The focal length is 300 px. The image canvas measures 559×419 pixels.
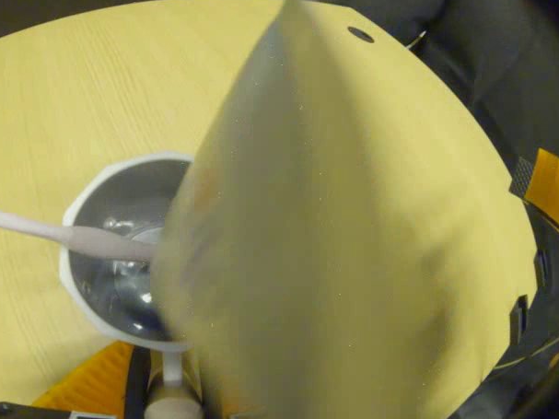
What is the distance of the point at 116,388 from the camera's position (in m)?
0.076

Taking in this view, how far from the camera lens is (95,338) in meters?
0.144

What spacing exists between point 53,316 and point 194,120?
20.9 cm

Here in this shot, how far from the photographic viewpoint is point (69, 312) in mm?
143

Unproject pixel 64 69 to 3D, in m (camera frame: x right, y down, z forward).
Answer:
(-0.200, -0.170, 0.208)

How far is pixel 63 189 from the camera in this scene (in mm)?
171

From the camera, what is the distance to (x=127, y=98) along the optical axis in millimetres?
220

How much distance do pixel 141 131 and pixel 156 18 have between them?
0.726 feet

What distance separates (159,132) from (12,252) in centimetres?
16.0

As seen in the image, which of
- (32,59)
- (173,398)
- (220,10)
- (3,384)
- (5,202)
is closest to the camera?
(173,398)

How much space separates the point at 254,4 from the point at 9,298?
1.751 ft

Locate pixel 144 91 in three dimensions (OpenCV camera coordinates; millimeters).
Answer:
(-115, -125, 229)

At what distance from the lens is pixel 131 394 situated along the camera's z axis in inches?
2.86

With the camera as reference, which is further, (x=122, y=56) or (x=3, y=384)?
(x=122, y=56)

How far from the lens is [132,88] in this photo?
0.741ft

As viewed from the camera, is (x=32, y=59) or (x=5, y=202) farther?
(x=32, y=59)

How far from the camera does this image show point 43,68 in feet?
0.655
